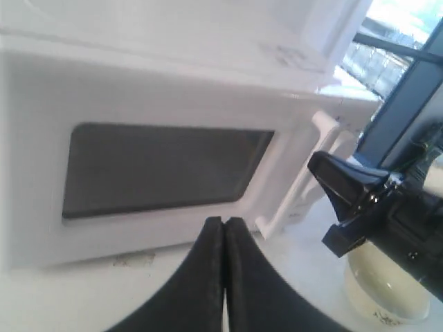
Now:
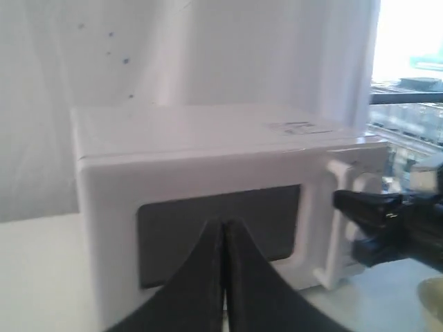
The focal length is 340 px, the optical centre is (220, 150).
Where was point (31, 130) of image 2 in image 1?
out of view
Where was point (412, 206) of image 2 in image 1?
[403, 198]
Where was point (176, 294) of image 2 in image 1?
on the gripper
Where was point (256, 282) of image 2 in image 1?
on the gripper
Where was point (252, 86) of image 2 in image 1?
out of view
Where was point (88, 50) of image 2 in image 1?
out of view
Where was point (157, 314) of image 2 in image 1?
on the gripper
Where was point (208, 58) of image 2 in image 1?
out of view
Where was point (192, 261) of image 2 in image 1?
on the gripper
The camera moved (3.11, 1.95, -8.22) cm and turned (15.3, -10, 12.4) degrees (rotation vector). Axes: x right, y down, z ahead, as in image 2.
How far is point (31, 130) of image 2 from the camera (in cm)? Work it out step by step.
In image 1: out of view, so can't triangulate
Depth by eye ≈ 69.0 cm
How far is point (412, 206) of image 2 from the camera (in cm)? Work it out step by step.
In image 1: (403, 198)
Lens distortion: small
Without the rotation = (403, 198) rotated by (-15.3, 10, -12.4) degrees = (523, 251)
Disparity in x = 523 - 412 = 111 px
Pixels from centre = 523 - 220 = 303 px
Depth = (focal length × move right - pixels from centre × move ahead) / disparity = (340 × 3.11 - 303 × (-8.22)) / 111 = (1057.4 - (-2490.66)) / 111 = 3548.06 / 111 = 32.0 cm
